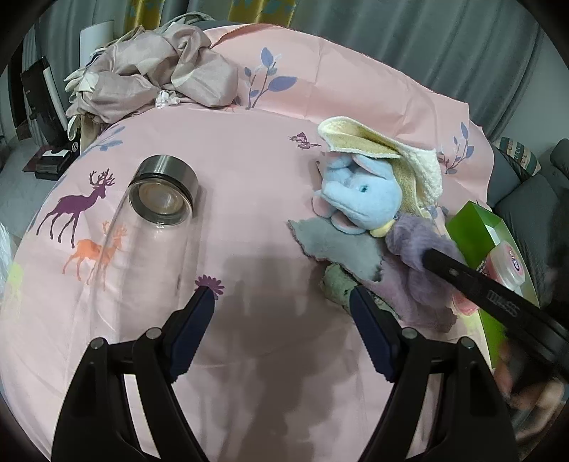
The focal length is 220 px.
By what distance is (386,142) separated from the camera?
0.185 meters

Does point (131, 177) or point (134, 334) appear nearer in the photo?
point (134, 334)

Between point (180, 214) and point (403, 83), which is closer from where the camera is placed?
point (180, 214)

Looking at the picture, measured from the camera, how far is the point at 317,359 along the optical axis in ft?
0.494

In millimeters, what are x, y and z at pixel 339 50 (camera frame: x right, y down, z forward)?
(127, -428, 369)

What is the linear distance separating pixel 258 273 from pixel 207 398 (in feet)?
0.372

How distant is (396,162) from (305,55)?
1.220 feet

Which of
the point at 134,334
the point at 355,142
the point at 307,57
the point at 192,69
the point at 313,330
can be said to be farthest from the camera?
the point at 307,57

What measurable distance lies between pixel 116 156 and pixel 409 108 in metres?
0.627

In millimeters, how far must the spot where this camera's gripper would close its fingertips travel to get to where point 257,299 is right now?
51

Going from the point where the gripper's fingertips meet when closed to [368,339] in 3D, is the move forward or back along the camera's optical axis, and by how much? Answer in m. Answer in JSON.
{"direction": "back", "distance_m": 0.047}

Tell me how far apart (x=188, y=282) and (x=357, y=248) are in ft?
0.516

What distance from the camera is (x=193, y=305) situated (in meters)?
0.089

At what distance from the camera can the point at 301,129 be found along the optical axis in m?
0.376

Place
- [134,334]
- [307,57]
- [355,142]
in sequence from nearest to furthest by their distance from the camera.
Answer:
[134,334] → [355,142] → [307,57]

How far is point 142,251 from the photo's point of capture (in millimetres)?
166

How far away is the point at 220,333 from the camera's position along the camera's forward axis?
0.481 ft

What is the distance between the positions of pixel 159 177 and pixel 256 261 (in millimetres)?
111

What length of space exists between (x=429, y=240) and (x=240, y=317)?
17.2 centimetres

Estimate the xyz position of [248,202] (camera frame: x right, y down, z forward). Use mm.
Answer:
(-39, -32, 232)

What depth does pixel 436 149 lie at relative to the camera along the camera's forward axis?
471mm

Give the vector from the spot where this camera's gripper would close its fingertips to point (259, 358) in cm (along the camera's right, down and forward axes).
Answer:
(-1.9, 5.9, 1.2)

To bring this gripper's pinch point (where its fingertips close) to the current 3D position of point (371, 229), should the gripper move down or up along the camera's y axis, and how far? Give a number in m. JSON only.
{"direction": "up", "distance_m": 0.038}

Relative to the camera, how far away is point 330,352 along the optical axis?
0.513ft

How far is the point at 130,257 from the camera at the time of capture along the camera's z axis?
158 mm

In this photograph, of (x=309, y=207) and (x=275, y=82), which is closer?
(x=309, y=207)

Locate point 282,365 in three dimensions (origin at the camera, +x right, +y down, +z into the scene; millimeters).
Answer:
(-2, 100, 142)
